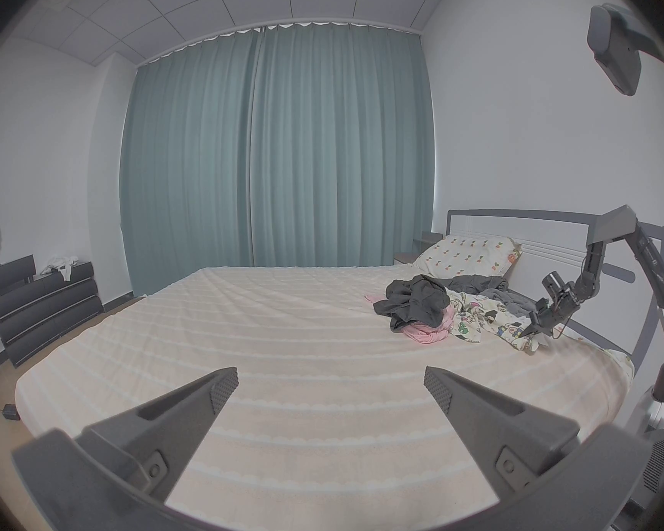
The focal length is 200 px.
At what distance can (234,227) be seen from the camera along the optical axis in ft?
5.377

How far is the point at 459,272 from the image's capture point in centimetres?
97.1

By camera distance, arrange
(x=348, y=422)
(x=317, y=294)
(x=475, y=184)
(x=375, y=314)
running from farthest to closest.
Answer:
(x=475, y=184) > (x=317, y=294) > (x=375, y=314) > (x=348, y=422)

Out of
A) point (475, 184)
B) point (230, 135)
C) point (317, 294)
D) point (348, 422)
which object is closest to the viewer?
point (348, 422)

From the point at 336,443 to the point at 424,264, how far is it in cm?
123.7

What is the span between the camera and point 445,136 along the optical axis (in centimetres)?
137.8

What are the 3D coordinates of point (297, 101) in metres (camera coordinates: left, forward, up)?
(0.299, 1.441, 1.451)

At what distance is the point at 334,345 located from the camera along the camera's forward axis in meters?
0.534

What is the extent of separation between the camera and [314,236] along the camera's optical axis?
5.602 feet

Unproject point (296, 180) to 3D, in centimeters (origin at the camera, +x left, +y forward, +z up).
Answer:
(29.6, 159.5, 71.9)

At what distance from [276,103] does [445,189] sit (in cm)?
164.3

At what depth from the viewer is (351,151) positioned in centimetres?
156.0

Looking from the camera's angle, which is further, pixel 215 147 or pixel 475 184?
pixel 215 147

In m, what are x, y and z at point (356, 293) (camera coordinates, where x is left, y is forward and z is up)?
(-0.116, 0.928, -0.131)

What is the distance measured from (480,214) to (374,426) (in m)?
1.342

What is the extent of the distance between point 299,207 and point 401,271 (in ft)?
3.212

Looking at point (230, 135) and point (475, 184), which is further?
point (230, 135)

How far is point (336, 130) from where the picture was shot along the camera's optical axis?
152.2 cm

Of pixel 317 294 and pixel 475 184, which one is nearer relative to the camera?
pixel 317 294

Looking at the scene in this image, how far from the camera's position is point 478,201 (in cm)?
110.9

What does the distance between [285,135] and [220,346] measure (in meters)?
1.681

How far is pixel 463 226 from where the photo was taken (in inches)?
49.62

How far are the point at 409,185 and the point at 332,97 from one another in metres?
1.049
